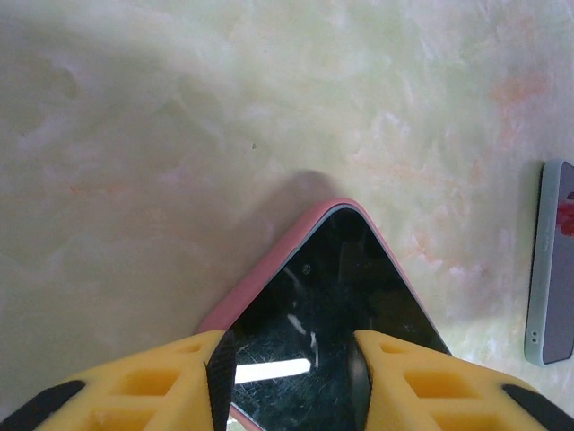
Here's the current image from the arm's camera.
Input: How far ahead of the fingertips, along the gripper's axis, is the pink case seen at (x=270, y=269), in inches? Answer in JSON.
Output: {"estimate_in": 0.5}
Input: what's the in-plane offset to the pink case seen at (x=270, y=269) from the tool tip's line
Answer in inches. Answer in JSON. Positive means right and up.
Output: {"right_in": -0.2, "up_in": 0.3}
